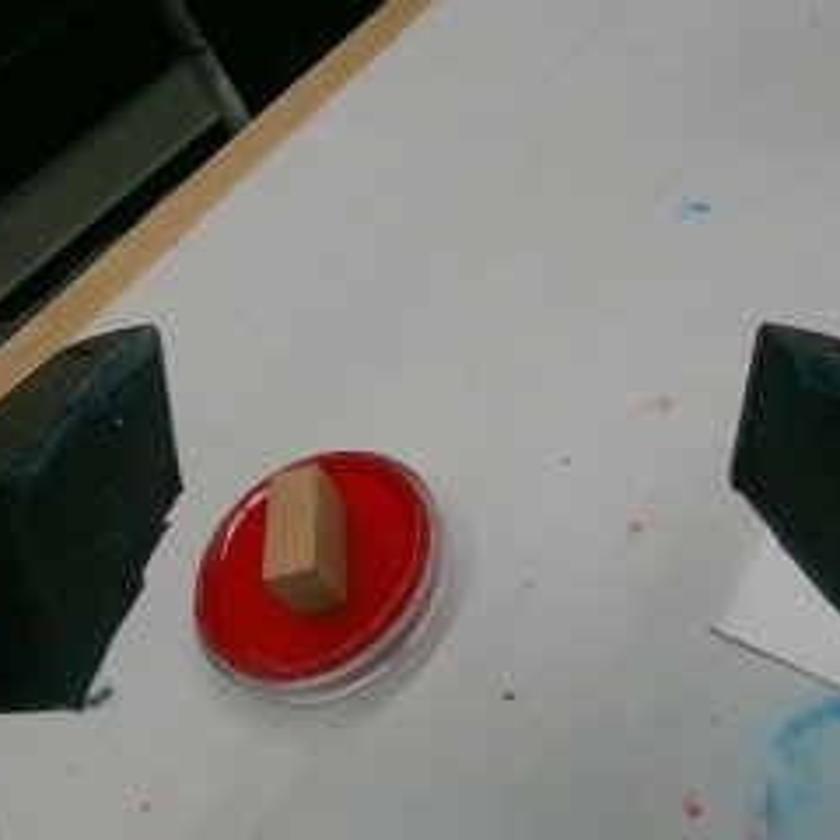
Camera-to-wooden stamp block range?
20.0 cm
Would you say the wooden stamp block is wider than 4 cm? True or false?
False
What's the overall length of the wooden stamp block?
4.0 cm
